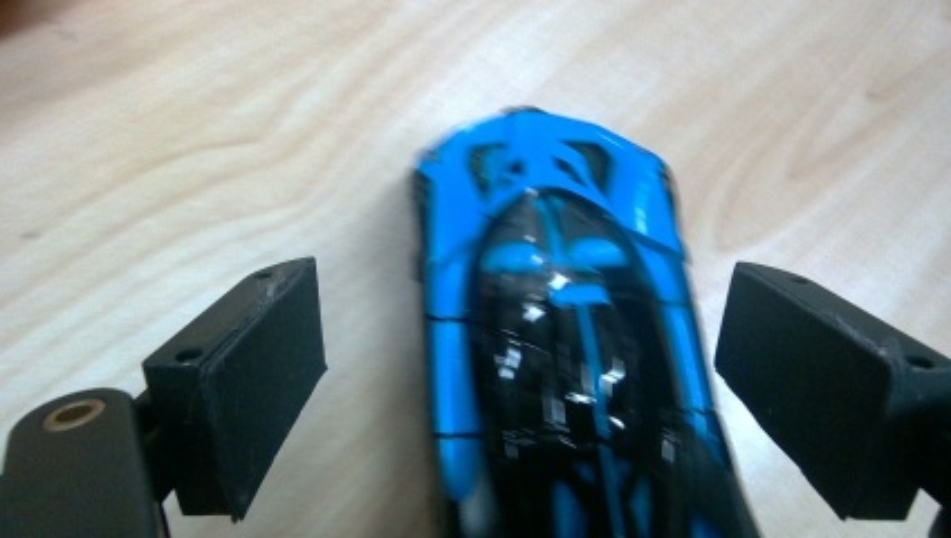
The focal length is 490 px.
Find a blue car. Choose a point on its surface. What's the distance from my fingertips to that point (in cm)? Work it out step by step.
Where the fingertips would meet: pixel (516, 301), depth ≈ 11.4 cm
Blue car: pixel (582, 453), depth ≈ 9.4 cm
Ahead = object depth - fingertip depth = 9.4 - 11.4 = -2.0 cm
Right of the fingertips ≈ 1.1 cm
Down from the fingertips ≈ 2.8 cm
Distance = sqrt(ahead^2 + right^2 + down^2) = sqrt((-2.0)^2 + 1.1^2 + 2.8^2) = 3.6 cm
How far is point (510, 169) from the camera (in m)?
0.124
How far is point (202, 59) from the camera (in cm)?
15.7
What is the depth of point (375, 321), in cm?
13.2
